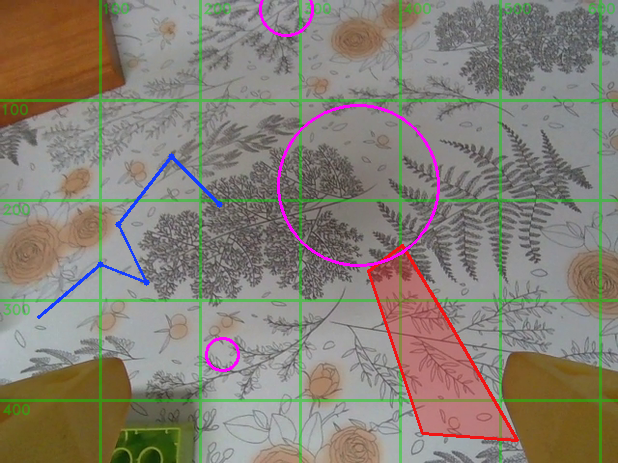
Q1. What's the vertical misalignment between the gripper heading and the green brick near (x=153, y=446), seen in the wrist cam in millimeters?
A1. 108 down

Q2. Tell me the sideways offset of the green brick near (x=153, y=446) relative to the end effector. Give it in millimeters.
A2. 82 left

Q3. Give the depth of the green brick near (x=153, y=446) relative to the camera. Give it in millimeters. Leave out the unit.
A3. 190

